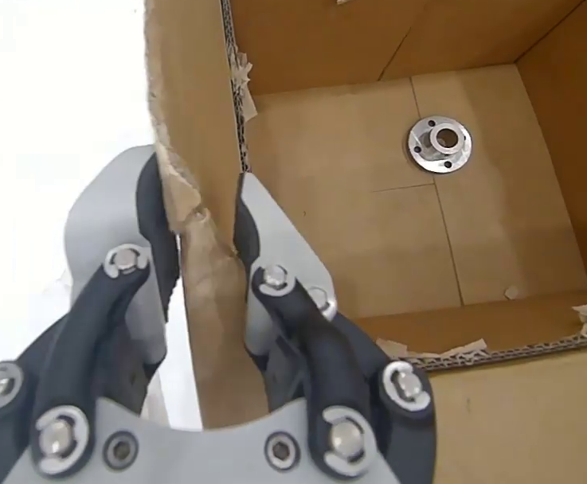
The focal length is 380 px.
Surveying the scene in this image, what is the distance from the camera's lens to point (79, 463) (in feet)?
0.192

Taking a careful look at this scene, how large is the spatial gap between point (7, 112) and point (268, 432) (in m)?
0.419

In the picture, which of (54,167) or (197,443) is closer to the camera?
(197,443)

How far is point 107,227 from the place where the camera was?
0.083 meters

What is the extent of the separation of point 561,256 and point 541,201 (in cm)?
5.0

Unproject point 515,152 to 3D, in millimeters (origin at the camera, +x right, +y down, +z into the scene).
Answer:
(201, -83, 381)

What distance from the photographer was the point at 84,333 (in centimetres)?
6.8

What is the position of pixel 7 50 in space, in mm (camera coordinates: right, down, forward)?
(-306, -205, 330)

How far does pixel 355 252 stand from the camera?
1.155 ft

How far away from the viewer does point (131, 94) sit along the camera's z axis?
349 mm

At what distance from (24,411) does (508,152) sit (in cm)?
41.4

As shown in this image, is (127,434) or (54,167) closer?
(127,434)

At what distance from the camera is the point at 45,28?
339 mm

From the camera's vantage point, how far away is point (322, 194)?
0.358 meters

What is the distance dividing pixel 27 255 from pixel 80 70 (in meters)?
0.198

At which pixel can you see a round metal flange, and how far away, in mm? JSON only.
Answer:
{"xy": [436, 143], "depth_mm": 357}

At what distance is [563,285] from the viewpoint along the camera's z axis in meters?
0.373
